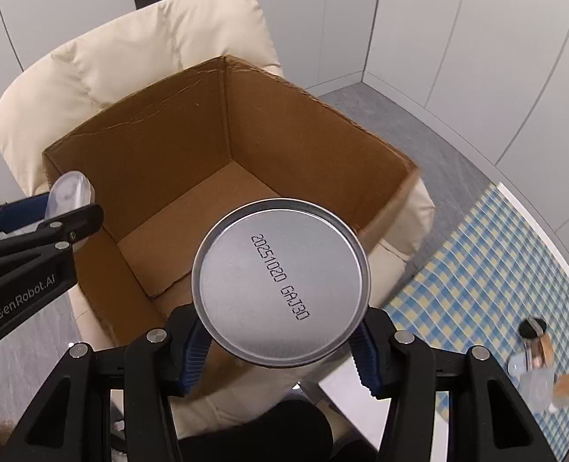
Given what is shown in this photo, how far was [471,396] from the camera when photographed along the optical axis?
50 millimetres

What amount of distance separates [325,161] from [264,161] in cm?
13.0

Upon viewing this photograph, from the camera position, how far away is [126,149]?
0.304 metres

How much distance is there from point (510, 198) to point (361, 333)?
0.575 m

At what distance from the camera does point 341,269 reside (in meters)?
0.084

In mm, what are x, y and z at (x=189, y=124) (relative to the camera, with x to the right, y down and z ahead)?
(-137, -153, 357)

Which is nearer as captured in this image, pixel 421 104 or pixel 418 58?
pixel 418 58

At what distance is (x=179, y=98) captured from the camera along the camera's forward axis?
1.025 feet

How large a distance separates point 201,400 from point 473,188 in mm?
1274

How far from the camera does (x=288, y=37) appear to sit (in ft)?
2.921

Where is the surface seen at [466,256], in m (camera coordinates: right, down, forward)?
(0.291, 0.045, 0.366)

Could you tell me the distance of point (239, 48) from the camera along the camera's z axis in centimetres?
38.1

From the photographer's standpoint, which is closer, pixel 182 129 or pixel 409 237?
pixel 182 129

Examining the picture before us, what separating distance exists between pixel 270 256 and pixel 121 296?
0.218 metres

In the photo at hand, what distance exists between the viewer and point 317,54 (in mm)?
1054

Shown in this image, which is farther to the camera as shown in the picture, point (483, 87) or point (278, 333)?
point (483, 87)

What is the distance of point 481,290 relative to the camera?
1.110ft

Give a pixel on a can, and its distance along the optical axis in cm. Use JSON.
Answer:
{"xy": [281, 279], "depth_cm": 8.3}
